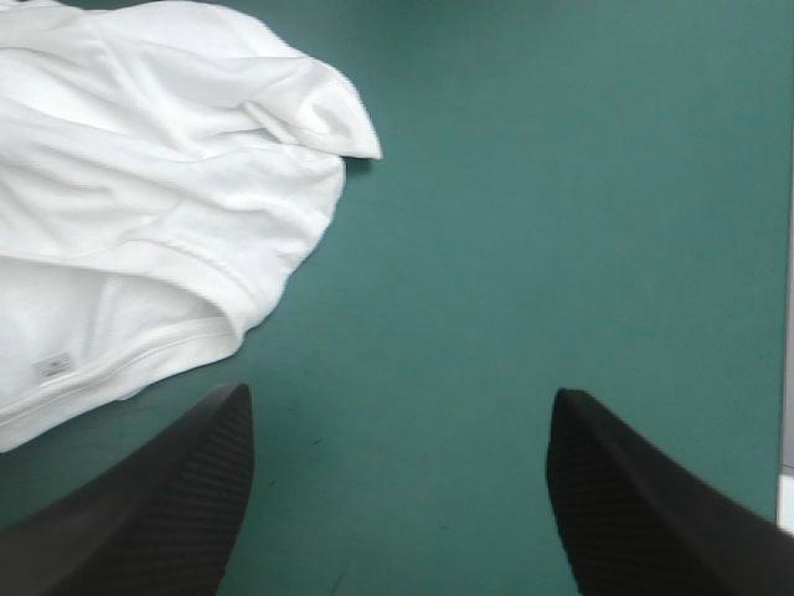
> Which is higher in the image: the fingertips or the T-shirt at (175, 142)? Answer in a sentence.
The T-shirt at (175, 142) is higher in the image.
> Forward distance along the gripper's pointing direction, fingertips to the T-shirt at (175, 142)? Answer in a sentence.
Along the tool axis, the T-shirt at (175, 142) sits beyond the tool tip by 261 mm.
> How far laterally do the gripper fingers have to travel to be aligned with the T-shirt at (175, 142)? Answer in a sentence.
The lateral offset of the T-shirt at (175, 142) from the gripper fingertips is 131 mm left.
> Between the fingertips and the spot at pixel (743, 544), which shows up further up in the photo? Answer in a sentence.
In the photo, the fingertips appear further up.
